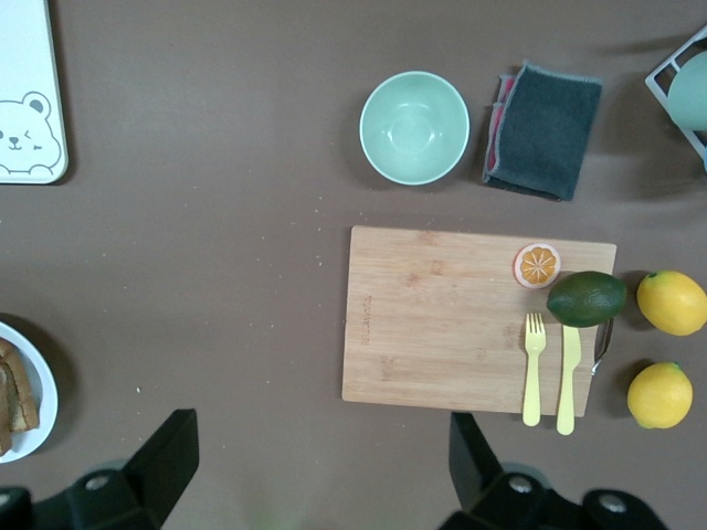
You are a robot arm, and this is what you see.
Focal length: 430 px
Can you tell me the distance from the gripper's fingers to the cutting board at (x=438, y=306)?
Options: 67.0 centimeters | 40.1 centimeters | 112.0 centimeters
40.1 centimeters

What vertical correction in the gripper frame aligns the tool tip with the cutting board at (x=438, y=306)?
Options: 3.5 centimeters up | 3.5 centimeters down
3.5 centimeters down

